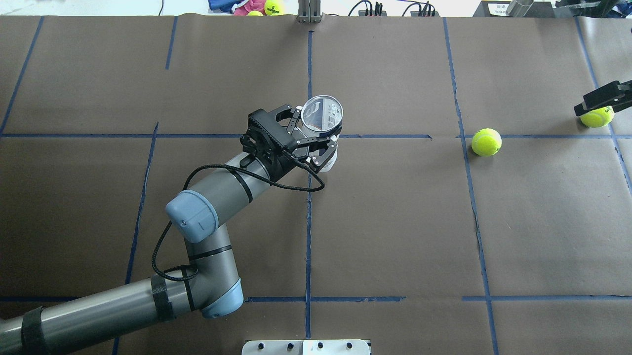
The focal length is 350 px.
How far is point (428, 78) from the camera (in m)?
0.968
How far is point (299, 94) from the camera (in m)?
0.942
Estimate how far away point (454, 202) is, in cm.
83.5
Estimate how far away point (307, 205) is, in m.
0.829
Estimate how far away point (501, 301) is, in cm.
75.8
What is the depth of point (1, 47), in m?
0.981
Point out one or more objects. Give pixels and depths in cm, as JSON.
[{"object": "aluminium frame post", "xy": [309, 11], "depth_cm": 99.1}, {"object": "pink and blue cloth pile", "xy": [235, 7], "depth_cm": 115.8}]
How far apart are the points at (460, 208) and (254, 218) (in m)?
0.493
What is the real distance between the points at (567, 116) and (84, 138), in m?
1.275
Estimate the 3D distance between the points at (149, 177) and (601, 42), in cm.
133.0
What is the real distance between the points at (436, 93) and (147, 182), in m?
0.787
